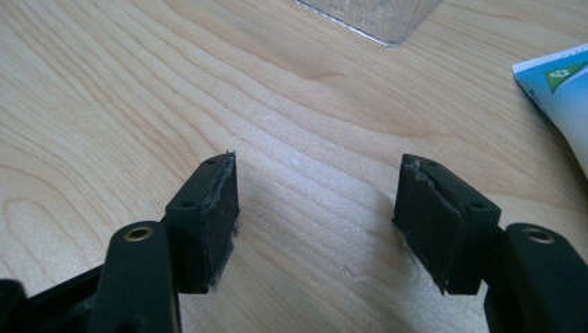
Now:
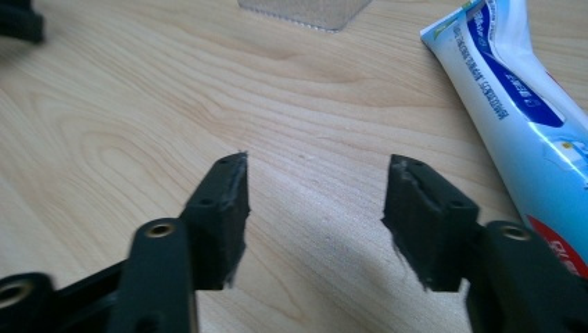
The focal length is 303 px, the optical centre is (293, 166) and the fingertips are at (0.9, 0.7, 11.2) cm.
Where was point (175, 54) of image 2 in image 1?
[150, 43]
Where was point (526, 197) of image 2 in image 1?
out of view
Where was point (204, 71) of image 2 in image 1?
[193, 80]
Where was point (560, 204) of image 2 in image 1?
out of view
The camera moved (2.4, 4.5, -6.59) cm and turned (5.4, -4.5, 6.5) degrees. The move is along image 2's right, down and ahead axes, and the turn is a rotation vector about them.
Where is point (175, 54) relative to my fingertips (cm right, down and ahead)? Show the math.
Match in image 1: (150, 43)
Lens distortion: small
With the camera's turn undone = (150, 43) rotated by (-5.4, 4.5, -6.5) degrees = (171, 93)
Parallax in y = 93 - 54 = 39 px
Pixels from centre = 93 - 166 = -73 px
Depth = (focal length * move down - pixels from centre * move ahead) / parallax = (303 * 4.5 - (-73) * (-6.59)) / 39 = (1363.5 - 481.07) / 39 = 882.43 / 39 = 22.6 cm
Right of the camera = (x - centre x) * depth / focal length = (175 - 293) * 22.6 / 303 = -8.8 cm
Down from the camera = (y - centre y) * depth / focal length = (54 - 166) * 22.6 / 303 = -8.4 cm
From the fingertips = (right, down, depth) - fingertips = (-8.8, -8.4, 22.6) - (0.9, 0.7, 11.2) = (-9.7, -9.1, 11.4) cm
Between the fingers? no
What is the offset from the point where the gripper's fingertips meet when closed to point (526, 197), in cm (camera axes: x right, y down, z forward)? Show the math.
Match in image 1: out of view, so can't triangulate
Depth: about 11.0 cm
Right of the camera: about 8.6 cm
Down from the camera: about 1.2 cm
From the fingertips = (right, down, depth) - fingertips = (8.6, 1.2, 11.0) - (0.9, 0.7, 11.2) = (7.7, 0.5, -0.2) cm
Between the fingers? no
